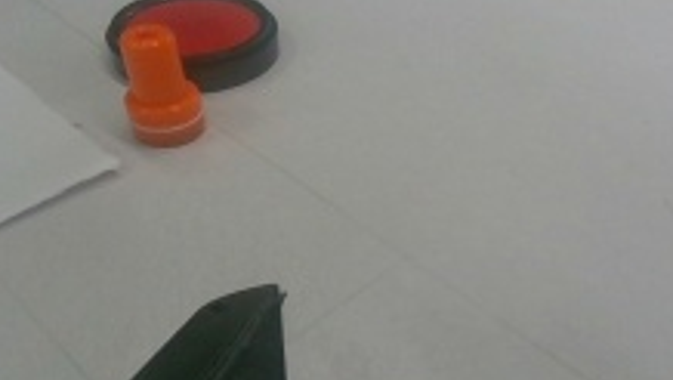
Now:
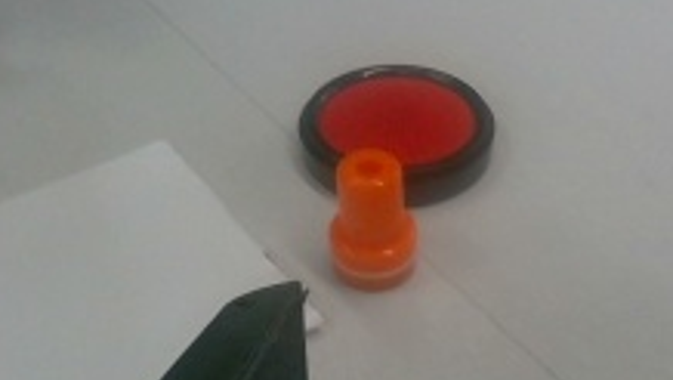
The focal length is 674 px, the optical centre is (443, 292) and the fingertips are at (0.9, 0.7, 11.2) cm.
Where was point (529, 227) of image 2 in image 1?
[305, 99]
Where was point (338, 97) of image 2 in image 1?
[140, 13]
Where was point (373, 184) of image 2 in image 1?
[150, 45]
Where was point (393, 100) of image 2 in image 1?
[188, 13]
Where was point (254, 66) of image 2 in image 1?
out of view
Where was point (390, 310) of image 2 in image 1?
[181, 158]
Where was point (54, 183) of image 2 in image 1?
out of view
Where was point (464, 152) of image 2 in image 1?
[249, 43]
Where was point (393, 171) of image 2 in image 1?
[168, 35]
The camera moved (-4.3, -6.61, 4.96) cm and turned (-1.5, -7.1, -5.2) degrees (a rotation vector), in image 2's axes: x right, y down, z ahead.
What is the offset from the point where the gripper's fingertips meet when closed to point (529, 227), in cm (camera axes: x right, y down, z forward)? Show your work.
Match in image 1: (305, 99)
Lens distortion: small
Corrected for the turn = (305, 99) rotated by (1.5, 7.1, 5.2) degrees = (408, 75)
Disparity in y = 75 - 227 = -152 px
Pixels from centre = 75 - 292 = -217 px
Depth = (focal length · move down - pixels from centre · move ahead) / disparity = (674 · (-6.61) - (-217) · 4.96) / (-152) = (-4455.14 - (-1076.32)) / (-152) = -3378.82 / (-152) = 22.2 cm
Right of the camera = (x - centre x) · depth / focal length = (529 - 443) · 22.2 / 674 = 2.8 cm
Down from the camera = (y - centre y) · depth / focal length = (227 - 292) · 22.2 / 674 = -2.1 cm
From the fingertips = (right, down, depth) - fingertips = (2.8, -2.1, 22.2) - (0.9, 0.7, 11.2) = (1.9, -2.8, 11.0) cm
Between the fingers? no
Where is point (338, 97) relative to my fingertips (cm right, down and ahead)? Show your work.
Match in image 1: (140, 13)
Lens distortion: small
Corrected for the turn = (140, 13) rotated by (1.5, 7.1, 5.2) degrees = (259, -17)
Disparity in y = -17 - 97 = -114 px
Pixels from centre = -17 - 292 = -309 px
Depth = (focal length · move down - pixels from centre · move ahead) / disparity = (674 · (-6.61) - (-309) · 4.96) / (-114) = (-4455.14 - (-1532.64)) / (-114) = -2922.5 / (-114) = 25.6 cm
Right of the camera = (x - centre x) · depth / focal length = (338 - 443) · 25.6 / 674 = -4.0 cm
Down from the camera = (y - centre y) · depth / focal length = (97 - 292) · 25.6 / 674 = -7.4 cm
From the fingertips = (right, down, depth) - fingertips = (-4.0, -7.4, 25.6) - (0.9, 0.7, 11.2) = (-4.9, -8.1, 14.4) cm
Between the fingers? no
